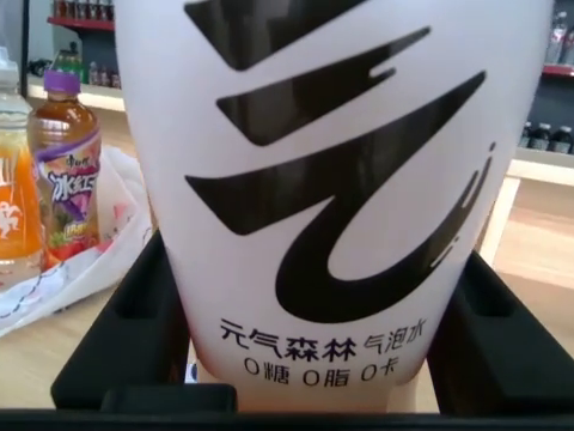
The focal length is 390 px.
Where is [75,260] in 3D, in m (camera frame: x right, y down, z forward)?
(-0.192, 0.041, 0.355)

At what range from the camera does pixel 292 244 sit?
0.204 ft

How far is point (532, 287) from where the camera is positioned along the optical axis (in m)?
0.51

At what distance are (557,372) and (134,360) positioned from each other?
74 millimetres

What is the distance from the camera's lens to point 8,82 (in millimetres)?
381

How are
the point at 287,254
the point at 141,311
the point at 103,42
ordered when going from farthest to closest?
1. the point at 103,42
2. the point at 141,311
3. the point at 287,254

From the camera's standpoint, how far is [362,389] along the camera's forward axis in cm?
8.2

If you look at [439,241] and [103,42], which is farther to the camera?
[103,42]

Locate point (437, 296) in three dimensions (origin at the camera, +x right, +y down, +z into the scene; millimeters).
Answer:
(28, 15, 76)

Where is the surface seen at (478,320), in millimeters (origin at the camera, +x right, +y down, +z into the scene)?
(39, 21, 81)

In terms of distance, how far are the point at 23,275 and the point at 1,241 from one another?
0.04 m

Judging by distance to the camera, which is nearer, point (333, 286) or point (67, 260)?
point (333, 286)

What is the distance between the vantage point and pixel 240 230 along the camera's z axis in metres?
0.06

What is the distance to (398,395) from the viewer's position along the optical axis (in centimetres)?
8.9

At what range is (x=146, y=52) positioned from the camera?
5.5 cm

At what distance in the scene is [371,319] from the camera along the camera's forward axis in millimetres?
72

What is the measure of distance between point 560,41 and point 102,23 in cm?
203.8

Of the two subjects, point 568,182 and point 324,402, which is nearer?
point 324,402

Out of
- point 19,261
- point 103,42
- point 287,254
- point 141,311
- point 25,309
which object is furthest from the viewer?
point 103,42

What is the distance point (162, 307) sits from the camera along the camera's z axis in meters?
0.08

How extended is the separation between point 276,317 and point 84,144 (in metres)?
0.35

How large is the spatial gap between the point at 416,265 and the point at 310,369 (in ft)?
0.10

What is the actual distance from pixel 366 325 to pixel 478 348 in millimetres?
22
